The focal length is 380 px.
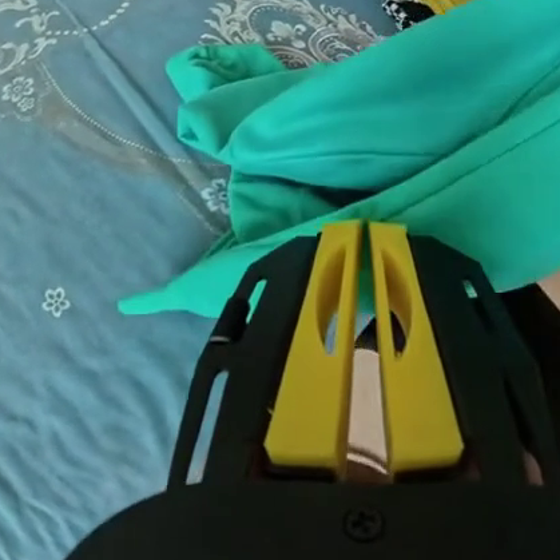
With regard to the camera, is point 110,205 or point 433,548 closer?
point 433,548

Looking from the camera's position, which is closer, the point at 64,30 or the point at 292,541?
the point at 292,541

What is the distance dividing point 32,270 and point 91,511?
28.4 centimetres

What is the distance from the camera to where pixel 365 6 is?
754 mm

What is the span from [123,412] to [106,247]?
19.5 centimetres

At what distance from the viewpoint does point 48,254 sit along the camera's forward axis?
43.5 cm

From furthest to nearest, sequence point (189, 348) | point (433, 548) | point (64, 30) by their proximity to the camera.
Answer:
point (64, 30) → point (189, 348) → point (433, 548)

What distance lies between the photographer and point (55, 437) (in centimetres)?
38.0

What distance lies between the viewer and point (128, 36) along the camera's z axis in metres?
0.56

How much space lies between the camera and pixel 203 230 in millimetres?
487

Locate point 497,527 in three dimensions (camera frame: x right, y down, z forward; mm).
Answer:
(31, 40, 45)

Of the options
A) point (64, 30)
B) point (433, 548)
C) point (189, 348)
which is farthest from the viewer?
point (64, 30)

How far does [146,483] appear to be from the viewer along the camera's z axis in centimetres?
39.0

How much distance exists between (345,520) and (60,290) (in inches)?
18.34

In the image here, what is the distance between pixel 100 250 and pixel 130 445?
23.0cm

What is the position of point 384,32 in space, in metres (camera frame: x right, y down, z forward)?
(0.221, -0.577, 0.733)

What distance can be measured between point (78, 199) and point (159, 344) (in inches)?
8.50

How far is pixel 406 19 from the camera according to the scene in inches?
27.77

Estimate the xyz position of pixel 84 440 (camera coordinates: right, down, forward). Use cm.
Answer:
(-22.7, 18.1, 38.8)

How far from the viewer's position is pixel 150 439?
405 millimetres

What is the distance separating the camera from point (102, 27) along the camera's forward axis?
1.805 ft

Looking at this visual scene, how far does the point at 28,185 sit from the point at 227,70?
1.129ft
